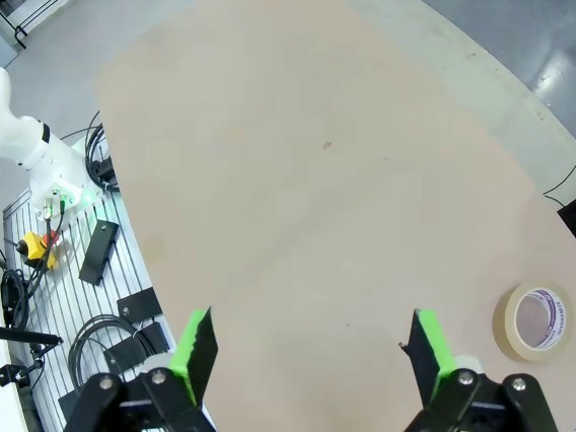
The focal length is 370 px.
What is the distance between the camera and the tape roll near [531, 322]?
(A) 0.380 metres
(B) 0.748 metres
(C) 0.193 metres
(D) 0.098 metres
(A) 0.380 metres
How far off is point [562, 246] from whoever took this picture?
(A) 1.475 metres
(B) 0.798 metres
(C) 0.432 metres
(C) 0.432 metres
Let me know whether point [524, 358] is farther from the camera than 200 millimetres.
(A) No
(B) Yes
(B) Yes
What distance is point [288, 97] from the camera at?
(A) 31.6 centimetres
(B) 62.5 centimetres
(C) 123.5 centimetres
(B) 62.5 centimetres
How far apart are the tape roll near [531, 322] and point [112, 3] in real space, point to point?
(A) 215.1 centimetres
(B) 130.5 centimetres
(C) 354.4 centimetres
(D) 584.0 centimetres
(C) 354.4 centimetres
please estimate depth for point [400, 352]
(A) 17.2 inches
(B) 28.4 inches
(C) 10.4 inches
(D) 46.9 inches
(A) 17.2 inches
